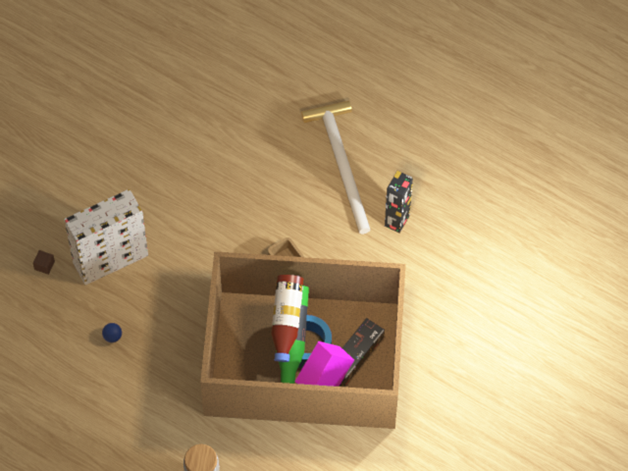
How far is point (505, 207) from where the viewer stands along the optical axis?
4851mm

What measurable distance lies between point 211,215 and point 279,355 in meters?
0.458

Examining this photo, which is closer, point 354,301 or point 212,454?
point 212,454

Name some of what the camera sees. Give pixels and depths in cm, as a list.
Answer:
- ball (112,333): 465.9 cm
- cube (43,262): 474.5 cm

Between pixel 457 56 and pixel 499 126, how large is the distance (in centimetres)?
20.5

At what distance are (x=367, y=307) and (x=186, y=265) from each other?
0.403 metres

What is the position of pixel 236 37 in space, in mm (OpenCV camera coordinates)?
(-176, -453, 5059)

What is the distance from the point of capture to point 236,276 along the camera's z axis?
4.673 metres

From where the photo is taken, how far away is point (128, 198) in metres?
4.630

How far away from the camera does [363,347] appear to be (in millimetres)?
4643

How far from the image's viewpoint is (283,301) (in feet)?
14.864

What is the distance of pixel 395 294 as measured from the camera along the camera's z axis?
469.7 cm

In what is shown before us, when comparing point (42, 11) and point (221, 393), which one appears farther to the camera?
point (42, 11)

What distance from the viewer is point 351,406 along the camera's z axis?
4.516 meters

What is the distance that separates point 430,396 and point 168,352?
56.2 centimetres

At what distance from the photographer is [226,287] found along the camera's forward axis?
4.722 m

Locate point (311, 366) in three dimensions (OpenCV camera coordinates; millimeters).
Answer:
(-5, 269, 4528)
